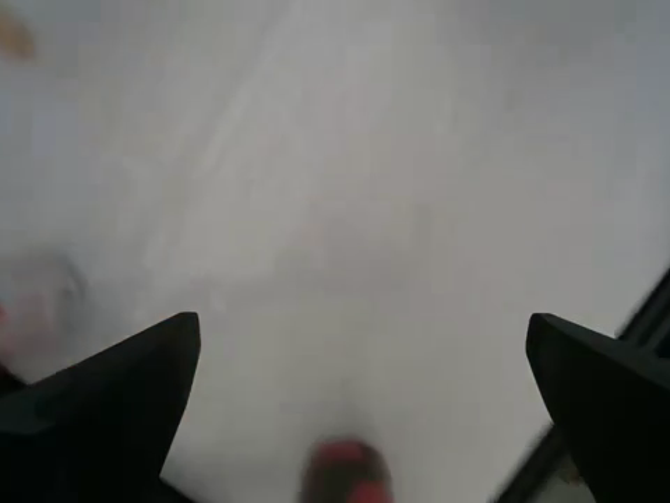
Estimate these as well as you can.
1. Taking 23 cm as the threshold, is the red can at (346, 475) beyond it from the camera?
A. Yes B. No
A. Yes
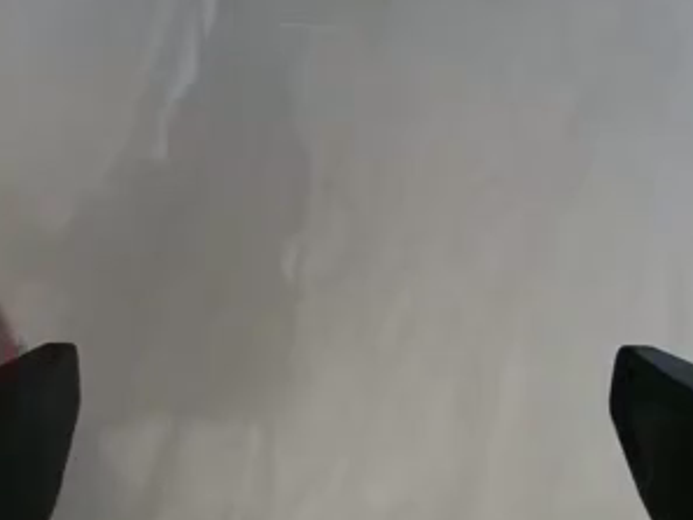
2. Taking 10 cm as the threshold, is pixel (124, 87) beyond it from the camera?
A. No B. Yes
B. Yes
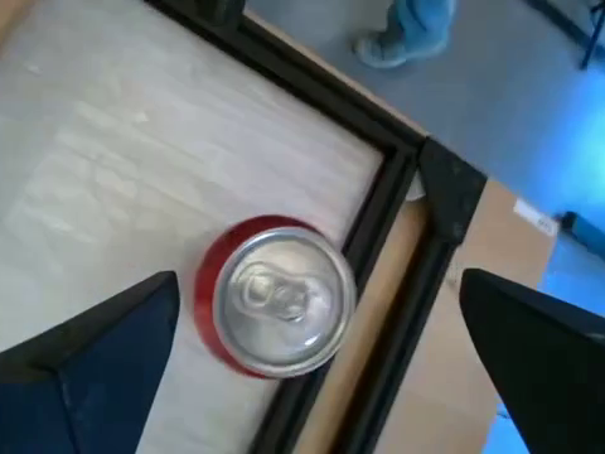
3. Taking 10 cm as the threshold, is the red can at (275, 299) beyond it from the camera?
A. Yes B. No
A. Yes
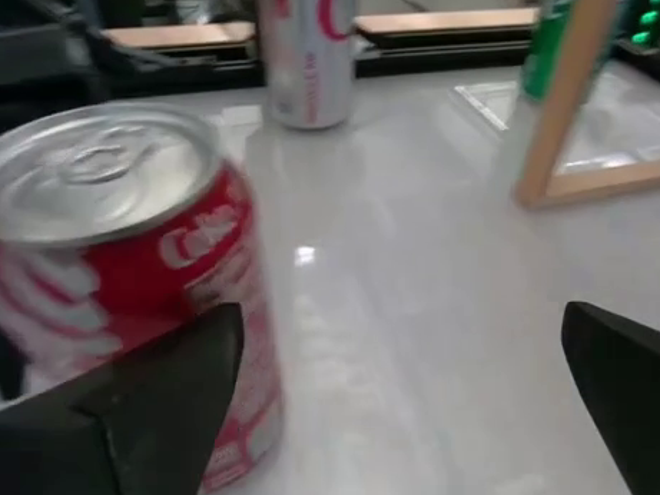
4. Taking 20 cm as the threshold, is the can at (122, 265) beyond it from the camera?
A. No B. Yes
A. No
